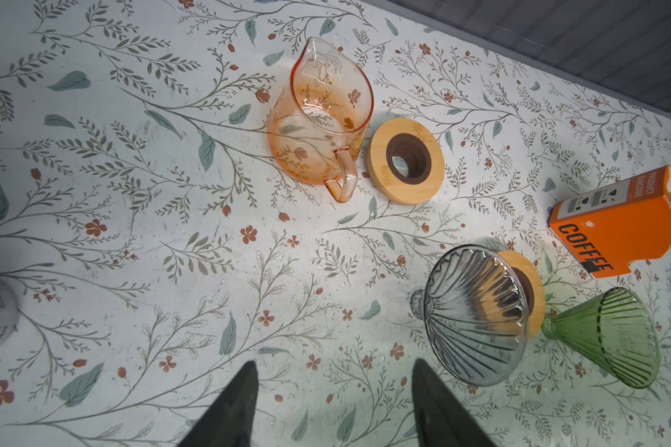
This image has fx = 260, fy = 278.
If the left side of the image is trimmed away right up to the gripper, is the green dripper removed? no
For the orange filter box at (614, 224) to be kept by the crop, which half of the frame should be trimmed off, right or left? left
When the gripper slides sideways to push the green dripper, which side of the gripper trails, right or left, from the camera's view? left
